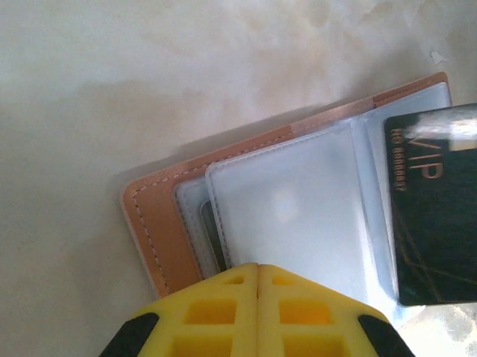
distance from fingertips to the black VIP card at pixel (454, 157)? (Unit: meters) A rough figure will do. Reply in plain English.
Right now, the black VIP card at pixel (454, 157) is 0.08 m from the gripper tips.
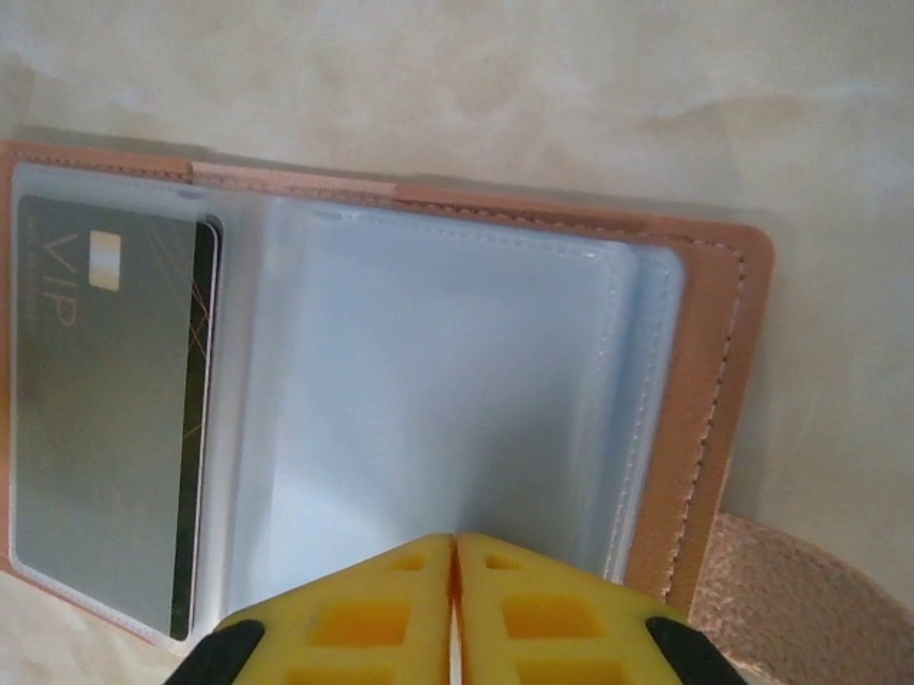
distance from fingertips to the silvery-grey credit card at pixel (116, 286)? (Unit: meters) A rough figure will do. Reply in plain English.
Right now, the silvery-grey credit card at pixel (116, 286) is 0.08 m from the gripper tips.
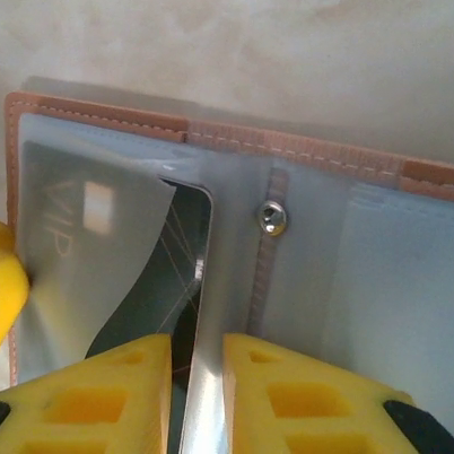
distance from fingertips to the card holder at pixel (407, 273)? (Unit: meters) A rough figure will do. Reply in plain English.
Right now, the card holder at pixel (407, 273) is 0.05 m from the gripper tips.
